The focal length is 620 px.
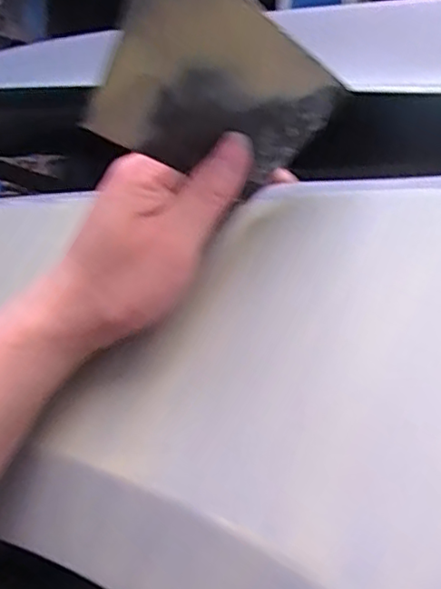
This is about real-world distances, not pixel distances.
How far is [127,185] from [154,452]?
121 mm

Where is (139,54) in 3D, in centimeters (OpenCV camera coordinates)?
(-3.0, -8.8, 22.6)

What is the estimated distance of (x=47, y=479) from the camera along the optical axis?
0.30m

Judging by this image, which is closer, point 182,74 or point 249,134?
point 182,74

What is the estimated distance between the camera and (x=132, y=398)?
29.2 centimetres

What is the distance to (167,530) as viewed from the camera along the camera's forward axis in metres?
0.28

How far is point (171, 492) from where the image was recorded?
0.920 feet

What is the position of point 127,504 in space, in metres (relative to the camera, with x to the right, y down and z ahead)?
(-0.043, 0.097, 0.285)

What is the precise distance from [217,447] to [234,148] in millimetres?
133

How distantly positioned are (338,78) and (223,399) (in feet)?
0.50

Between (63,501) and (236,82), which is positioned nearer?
(236,82)

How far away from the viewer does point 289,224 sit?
0.976 feet

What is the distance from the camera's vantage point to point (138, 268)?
0.26 meters

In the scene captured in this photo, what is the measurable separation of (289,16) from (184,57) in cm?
5.0

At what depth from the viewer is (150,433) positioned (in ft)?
0.94

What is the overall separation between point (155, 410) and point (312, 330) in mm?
81

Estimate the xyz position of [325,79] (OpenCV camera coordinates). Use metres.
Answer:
(0.047, -0.096, 0.279)

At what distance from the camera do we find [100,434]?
292mm

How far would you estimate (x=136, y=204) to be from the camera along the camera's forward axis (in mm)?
265

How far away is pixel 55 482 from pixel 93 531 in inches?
1.18
